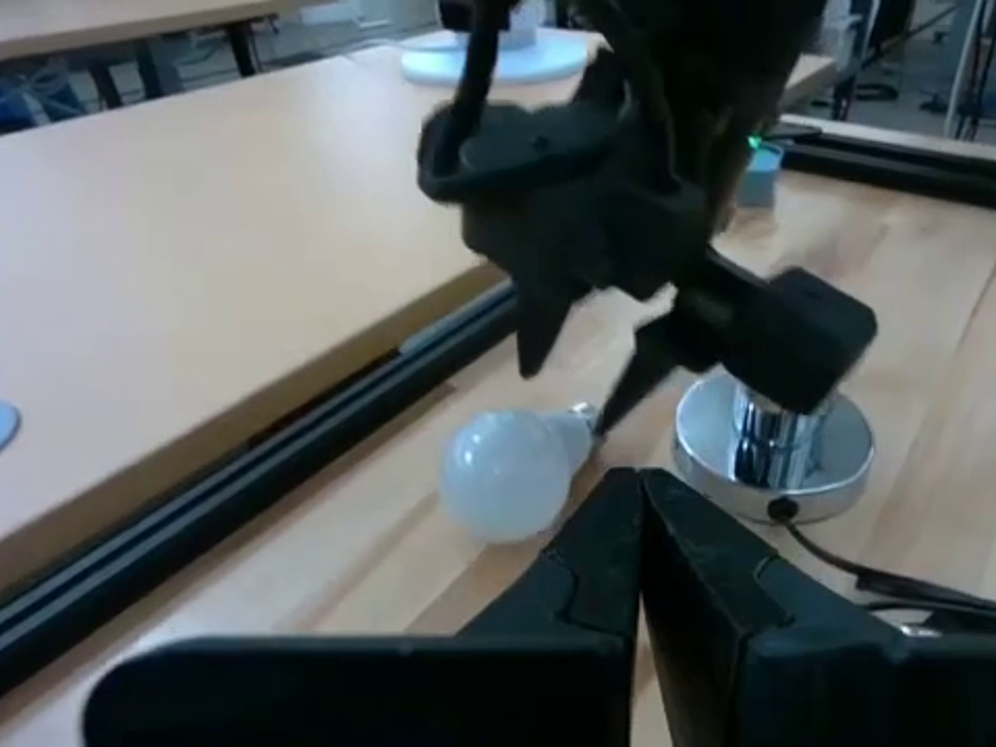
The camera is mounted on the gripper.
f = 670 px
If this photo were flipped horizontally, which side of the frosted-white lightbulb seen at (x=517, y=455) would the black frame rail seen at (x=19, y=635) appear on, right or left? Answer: Right.
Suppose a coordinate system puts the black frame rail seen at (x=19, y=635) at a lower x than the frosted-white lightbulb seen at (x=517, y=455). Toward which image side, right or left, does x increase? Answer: Right.
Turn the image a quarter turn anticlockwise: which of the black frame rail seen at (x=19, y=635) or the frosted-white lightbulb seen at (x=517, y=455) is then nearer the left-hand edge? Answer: The frosted-white lightbulb.
